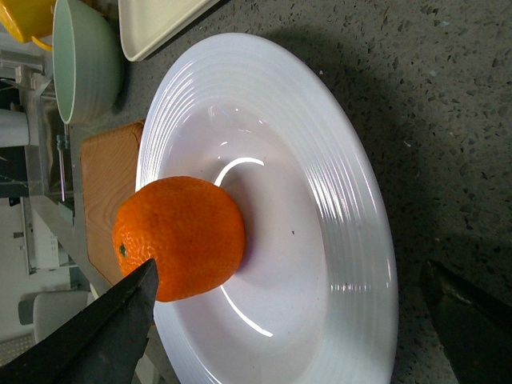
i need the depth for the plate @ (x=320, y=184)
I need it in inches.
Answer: Estimated at 4.5 inches.
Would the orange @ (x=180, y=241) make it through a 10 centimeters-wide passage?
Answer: yep
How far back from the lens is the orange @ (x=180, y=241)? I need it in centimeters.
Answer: The depth is 15.8 centimeters.
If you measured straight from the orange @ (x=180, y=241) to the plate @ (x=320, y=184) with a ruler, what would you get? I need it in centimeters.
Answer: Roughly 7.9 centimeters.
